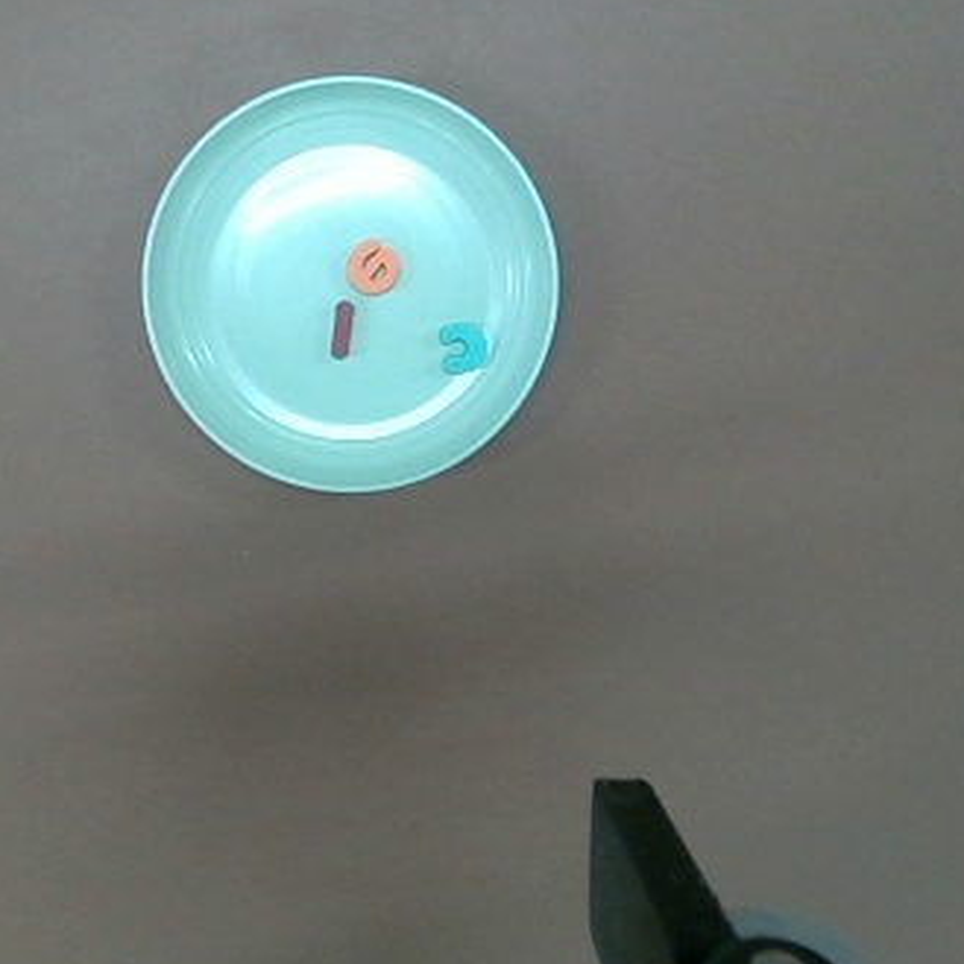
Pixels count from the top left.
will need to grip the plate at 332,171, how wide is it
Around 196 mm.
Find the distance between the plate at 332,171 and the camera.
Around 551 mm.
